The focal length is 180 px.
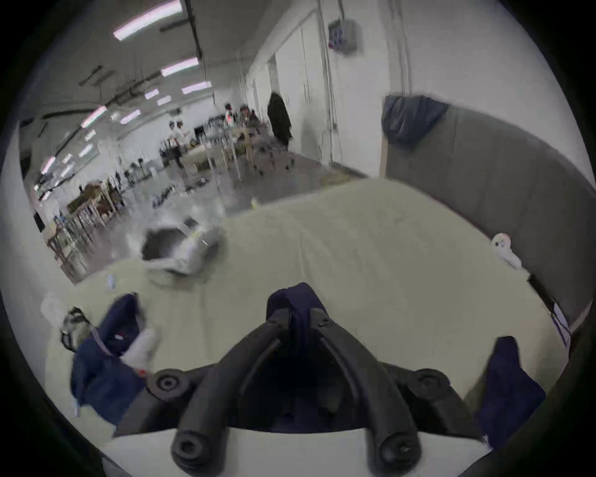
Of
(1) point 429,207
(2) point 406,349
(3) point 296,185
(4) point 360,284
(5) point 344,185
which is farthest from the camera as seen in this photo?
(3) point 296,185

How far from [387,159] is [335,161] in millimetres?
1679

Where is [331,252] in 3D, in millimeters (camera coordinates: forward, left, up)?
(416, -81, -32)

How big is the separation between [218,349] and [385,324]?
0.30m

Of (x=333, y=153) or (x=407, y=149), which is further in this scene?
(x=333, y=153)

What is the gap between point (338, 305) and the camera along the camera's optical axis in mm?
307

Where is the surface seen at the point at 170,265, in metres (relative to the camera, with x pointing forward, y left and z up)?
(0.361, 0.317, -0.065)

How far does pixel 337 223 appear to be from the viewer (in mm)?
507

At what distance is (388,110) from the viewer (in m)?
0.53

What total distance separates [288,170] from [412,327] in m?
2.63

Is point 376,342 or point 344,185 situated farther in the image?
point 344,185

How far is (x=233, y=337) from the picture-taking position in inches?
10.67

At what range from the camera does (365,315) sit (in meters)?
0.28

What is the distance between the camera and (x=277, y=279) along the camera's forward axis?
37.0 centimetres

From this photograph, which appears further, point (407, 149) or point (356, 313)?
point (407, 149)

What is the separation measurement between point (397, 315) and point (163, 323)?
0.48 meters

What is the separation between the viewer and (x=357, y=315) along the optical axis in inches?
11.20

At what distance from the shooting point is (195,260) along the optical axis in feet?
1.29

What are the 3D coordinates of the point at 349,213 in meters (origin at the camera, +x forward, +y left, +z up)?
(0.547, -0.165, 0.082)

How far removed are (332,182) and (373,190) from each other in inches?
56.61

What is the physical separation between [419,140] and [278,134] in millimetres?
2214

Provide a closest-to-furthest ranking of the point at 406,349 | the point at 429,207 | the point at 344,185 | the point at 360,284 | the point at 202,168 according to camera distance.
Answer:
the point at 406,349, the point at 360,284, the point at 429,207, the point at 344,185, the point at 202,168

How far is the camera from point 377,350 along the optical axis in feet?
0.75
